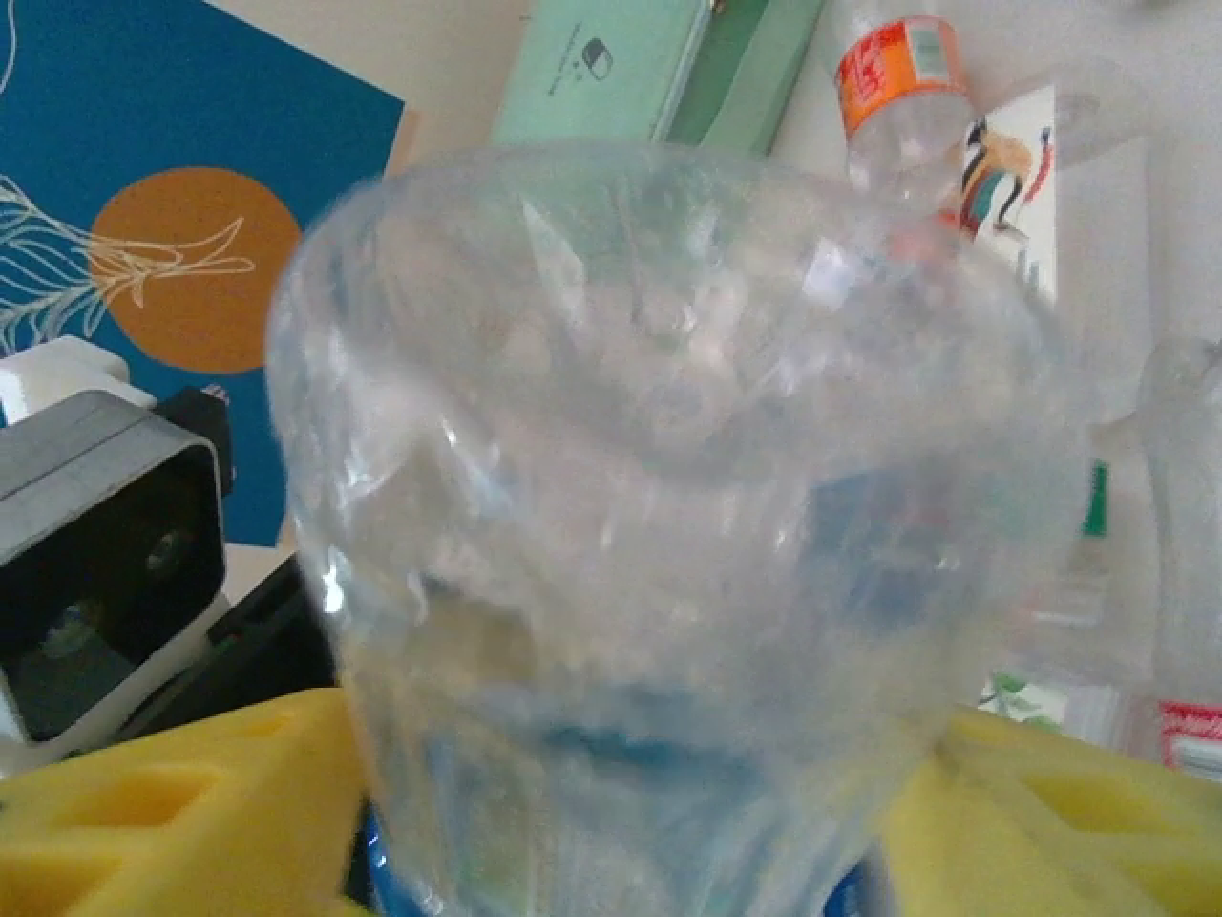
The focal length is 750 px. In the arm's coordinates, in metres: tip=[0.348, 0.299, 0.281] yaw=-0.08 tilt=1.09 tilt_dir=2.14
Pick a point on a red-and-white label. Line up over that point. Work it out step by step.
Red-and-white label: at (909, 56)
Going straight down, the gripper lands at: (1139, 716)
Offset right in the picture: about -0.037 m
Offset up in the picture: about 0.283 m
Picture right, in the arm's axes = (cos(yaw), sin(yaw)) = (cos(-0.08), sin(-0.08)) = (0.997, -0.080)
Picture up, in the arm's axes = (-sin(yaw), cos(yaw)) = (0.080, 0.997)
Move = offset right * picture right + offset up * picture up = -0.037 * (0.997, -0.080) + 0.283 * (0.080, 0.997) = (-0.014, 0.285) m
Target = tip + move = (0.348, 0.299) + (-0.014, 0.285) = (0.334, 0.584) m
Distance to move = sqrt((-0.014)^2 + 0.285^2) = 0.285 m
Lined up before the move (within 0.02 m)? 0.285 >= 0.02, so no
